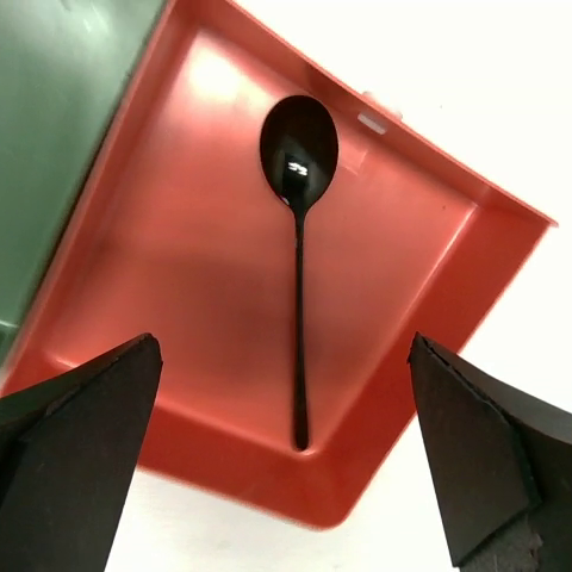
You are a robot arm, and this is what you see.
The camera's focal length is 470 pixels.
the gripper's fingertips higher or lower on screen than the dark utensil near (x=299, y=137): Lower.
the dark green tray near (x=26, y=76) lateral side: Left.
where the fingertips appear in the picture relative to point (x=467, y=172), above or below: Below.
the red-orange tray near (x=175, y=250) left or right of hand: Left.
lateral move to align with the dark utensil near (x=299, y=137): 0.3 cm right.
